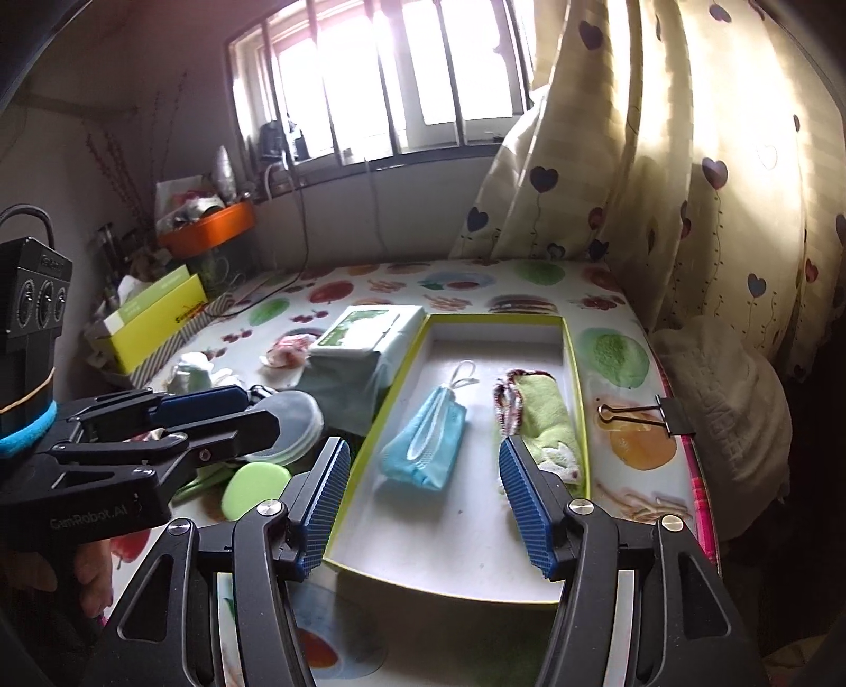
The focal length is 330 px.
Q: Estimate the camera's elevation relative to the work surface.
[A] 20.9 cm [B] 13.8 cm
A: A
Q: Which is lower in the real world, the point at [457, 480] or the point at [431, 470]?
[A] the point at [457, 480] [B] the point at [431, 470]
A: A
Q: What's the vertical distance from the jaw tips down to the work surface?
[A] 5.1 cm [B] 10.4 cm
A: B
